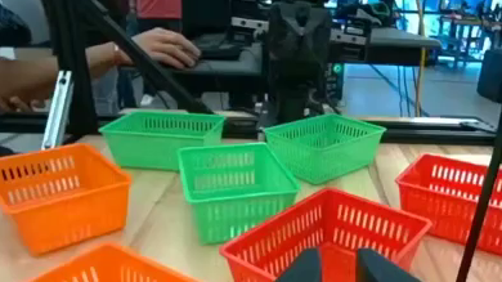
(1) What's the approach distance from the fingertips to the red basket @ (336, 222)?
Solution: 28.8 cm
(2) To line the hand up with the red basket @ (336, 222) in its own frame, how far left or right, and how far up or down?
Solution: right 2.2 cm, down 12.0 cm
